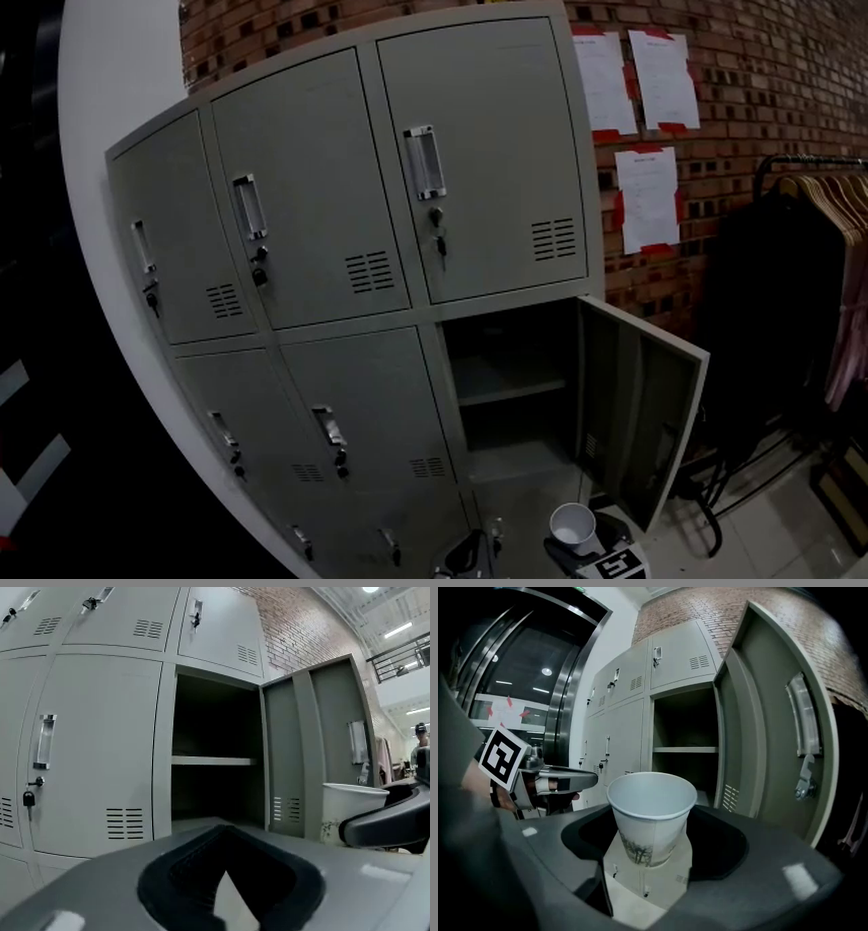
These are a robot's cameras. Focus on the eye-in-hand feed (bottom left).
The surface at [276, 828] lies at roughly 37.1cm from the camera.
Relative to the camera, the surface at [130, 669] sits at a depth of 27.5cm.
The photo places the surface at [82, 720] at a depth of 23.6cm.
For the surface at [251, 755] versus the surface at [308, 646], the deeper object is the surface at [308, 646].
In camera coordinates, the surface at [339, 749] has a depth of 26.8cm.
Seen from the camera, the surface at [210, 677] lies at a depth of 36.3cm.
